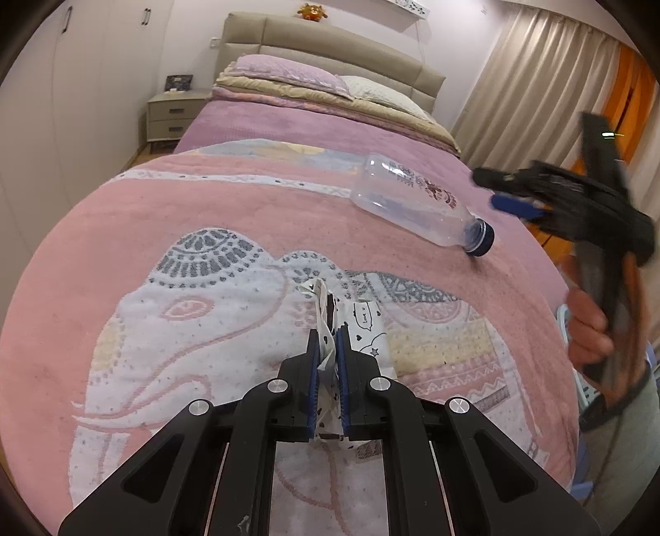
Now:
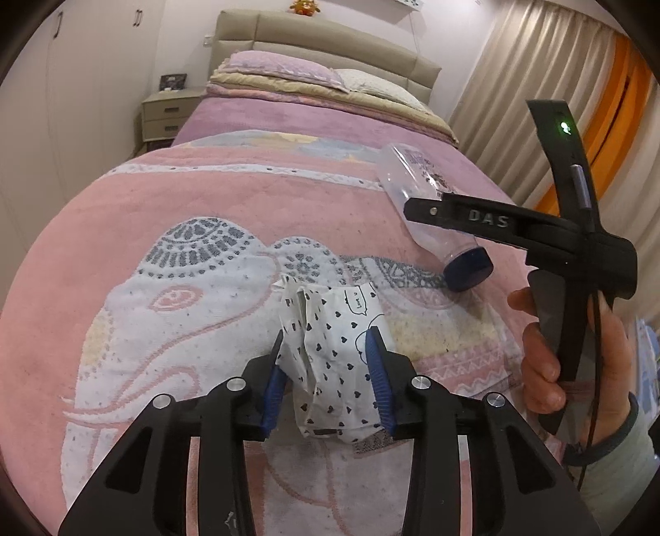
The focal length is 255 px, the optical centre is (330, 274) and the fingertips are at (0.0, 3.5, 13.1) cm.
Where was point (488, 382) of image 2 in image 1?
[483, 393]
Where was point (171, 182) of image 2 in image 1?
[181, 191]
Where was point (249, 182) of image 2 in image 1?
[258, 194]
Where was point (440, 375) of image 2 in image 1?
[438, 386]
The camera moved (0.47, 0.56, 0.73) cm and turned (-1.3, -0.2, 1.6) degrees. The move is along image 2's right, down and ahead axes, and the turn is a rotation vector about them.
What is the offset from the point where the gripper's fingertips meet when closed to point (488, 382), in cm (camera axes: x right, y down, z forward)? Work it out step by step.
Same point in image 1: (483, 393)
Lens distortion: too large to triangulate
Depth by eye ~ 14.2 cm
Right of the camera ~ 11.1 cm
Down from the camera ~ 7.6 cm
From the fingertips = (right, down, depth) - fingertips = (11.1, 7.6, 14.2) - (0.0, 3.5, 13.1) = (11.1, 4.1, 1.1) cm
Would the fingertips close on that exact spot? no
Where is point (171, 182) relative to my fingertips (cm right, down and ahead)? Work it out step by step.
Same point in image 1: (181, 191)
Lens distortion: too large to triangulate
Depth by eye ~ 16.7 cm
Right of the camera ~ -12.9 cm
Down from the camera ~ -7.4 cm
From the fingertips = (right, down, depth) - fingertips = (-12.9, -7.4, 16.7) - (0.0, 3.5, 13.1) = (-12.9, -10.9, 3.6) cm
Would the fingertips close on that exact spot? no
